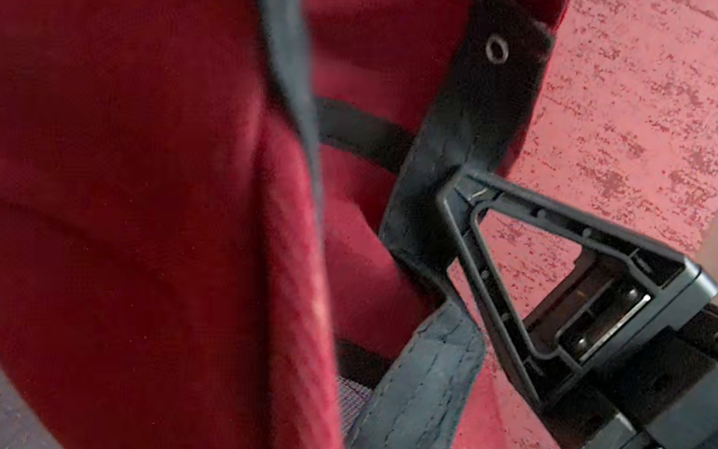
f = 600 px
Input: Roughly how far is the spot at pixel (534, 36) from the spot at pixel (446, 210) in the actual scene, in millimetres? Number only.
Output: 57
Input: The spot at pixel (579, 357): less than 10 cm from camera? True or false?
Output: False
